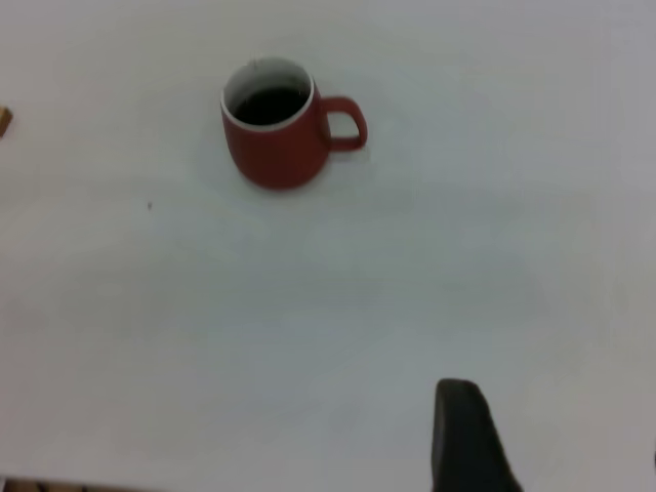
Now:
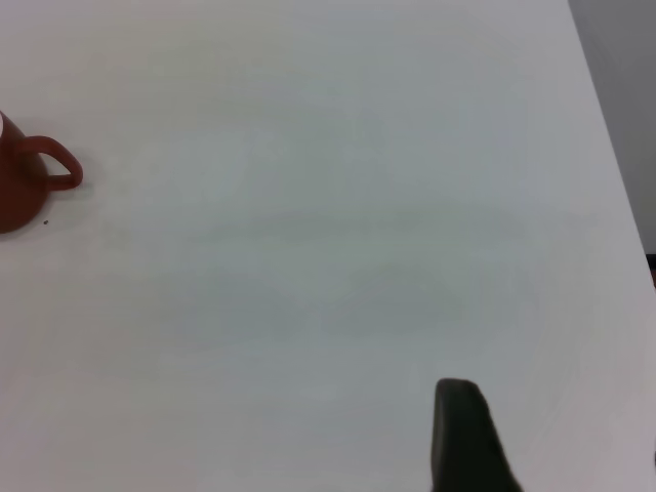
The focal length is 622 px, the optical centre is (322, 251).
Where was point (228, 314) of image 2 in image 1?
[317, 306]
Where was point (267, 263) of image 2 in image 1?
[357, 258]
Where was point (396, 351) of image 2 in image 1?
[485, 356]
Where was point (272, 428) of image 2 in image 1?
[356, 423]
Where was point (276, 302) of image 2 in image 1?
[365, 298]
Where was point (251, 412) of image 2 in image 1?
[337, 405]
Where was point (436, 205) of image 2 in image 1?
[535, 208]
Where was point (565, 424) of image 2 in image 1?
out of view
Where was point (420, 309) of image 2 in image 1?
[513, 314]
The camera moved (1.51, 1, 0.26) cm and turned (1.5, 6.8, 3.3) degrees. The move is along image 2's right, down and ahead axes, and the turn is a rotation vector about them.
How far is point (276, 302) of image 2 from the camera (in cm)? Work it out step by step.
In image 1: (365, 298)
Lens distortion: small
With the camera's turn undone = (365, 298) rotated by (-1.5, -6.8, -3.3) degrees = (294, 314)
Shift in x = 294 - 276 = 18 px
Pixels from centre = 294 - 322 = -28 px
Depth = (focal length * move right - pixels from centre * move ahead) / shift = (622 * 1.51 - (-28) * 0.26) / 18 = (939.22 - (-7.28)) / 18 = 946.5 / 18 = 52.6 cm
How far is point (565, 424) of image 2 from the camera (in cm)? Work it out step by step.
In image 1: out of view, so can't triangulate
Depth by eye ~ 47.4 cm
